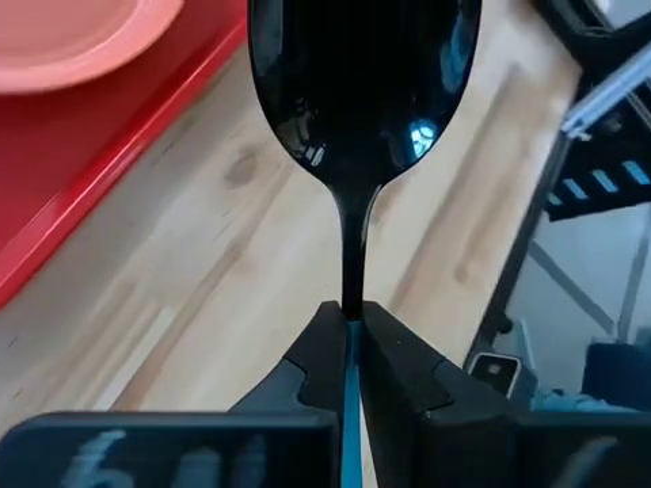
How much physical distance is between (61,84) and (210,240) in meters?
0.124

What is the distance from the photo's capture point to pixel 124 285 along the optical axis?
0.267 metres

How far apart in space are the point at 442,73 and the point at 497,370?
0.330 metres

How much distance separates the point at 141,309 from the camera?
0.269 m

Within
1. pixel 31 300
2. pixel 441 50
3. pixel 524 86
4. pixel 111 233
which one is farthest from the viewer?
pixel 524 86

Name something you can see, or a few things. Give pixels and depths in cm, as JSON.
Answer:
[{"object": "spoon", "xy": [362, 82], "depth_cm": 8.7}, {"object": "teal handle", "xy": [351, 323], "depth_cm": 9.4}]

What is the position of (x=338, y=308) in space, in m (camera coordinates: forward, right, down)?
(0.101, 0.003, 0.015)

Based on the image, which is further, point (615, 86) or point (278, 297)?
point (615, 86)

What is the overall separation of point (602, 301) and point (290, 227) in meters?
2.192

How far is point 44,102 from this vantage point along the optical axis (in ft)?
0.847

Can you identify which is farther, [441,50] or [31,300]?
[31,300]

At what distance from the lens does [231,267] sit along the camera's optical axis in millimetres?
301

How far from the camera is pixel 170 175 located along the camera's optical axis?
0.954 ft

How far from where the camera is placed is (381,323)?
92 mm

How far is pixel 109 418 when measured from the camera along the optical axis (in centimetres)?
3.4

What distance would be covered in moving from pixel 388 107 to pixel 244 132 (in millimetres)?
250

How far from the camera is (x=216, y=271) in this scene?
29.6cm

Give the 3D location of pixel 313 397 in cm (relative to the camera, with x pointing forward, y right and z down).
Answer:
(6.1, -0.2, 2.1)
